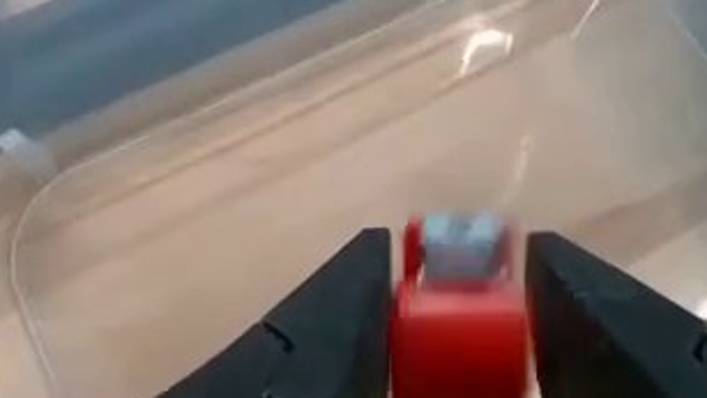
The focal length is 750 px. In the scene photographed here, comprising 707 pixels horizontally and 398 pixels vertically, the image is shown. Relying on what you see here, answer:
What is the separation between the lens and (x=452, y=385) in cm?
9.0

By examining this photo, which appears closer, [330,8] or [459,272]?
[459,272]

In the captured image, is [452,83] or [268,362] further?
[452,83]

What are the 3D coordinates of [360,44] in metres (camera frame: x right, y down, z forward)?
(0.002, -0.042, 0.199)

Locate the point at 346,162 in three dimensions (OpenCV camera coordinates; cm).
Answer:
(-0.1, -1.0, 19.0)

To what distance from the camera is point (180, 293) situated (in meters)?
0.180

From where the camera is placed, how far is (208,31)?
18.9 centimetres

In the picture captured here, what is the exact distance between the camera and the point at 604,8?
0.658 ft

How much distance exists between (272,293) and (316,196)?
0.026 m

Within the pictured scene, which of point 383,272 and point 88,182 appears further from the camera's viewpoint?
point 88,182

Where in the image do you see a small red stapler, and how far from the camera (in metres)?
(457, 355), 0.089 metres

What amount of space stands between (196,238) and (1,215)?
47 mm

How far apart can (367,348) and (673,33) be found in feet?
0.525

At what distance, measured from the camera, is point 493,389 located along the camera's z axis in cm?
9.0

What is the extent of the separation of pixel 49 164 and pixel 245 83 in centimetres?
5.2

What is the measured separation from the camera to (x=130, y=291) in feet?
0.590

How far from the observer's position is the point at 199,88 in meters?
0.193

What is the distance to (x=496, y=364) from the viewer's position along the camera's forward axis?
89 millimetres
